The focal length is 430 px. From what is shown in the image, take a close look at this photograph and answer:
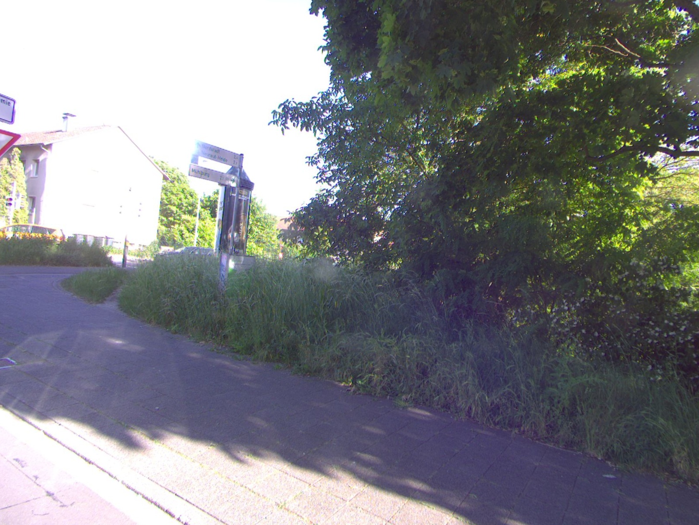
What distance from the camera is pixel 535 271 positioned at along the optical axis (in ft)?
23.3

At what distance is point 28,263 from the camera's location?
13427 mm

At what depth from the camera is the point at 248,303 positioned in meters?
6.39

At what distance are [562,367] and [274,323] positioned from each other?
4048mm

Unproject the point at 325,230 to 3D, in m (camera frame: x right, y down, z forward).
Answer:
(-0.61, -0.80, 11.38)

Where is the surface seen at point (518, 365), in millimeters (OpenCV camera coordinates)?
(2060, 1203, 5098)

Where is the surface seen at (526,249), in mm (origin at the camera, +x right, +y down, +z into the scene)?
(2969, -214, 7080)

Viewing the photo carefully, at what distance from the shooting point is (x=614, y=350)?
615 centimetres

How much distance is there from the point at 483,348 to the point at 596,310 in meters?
2.82

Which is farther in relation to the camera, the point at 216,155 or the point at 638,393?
the point at 216,155

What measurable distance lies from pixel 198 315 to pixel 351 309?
248cm

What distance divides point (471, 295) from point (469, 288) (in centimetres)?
12

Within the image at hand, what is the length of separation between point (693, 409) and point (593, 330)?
2145 millimetres

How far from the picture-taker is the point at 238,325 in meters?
6.68

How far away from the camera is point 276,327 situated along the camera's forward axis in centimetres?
640

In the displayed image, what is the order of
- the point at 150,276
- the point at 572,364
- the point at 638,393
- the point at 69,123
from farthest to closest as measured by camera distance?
the point at 69,123 > the point at 150,276 > the point at 572,364 > the point at 638,393

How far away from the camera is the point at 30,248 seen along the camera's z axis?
1365 centimetres

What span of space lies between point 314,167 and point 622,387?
8350 millimetres

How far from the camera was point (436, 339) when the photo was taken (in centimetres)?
568

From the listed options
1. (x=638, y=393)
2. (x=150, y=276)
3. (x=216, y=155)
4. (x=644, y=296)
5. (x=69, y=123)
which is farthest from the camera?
(x=69, y=123)

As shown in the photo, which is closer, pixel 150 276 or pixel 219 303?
pixel 219 303

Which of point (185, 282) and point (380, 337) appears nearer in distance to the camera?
point (380, 337)

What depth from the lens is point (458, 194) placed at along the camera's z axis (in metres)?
7.43
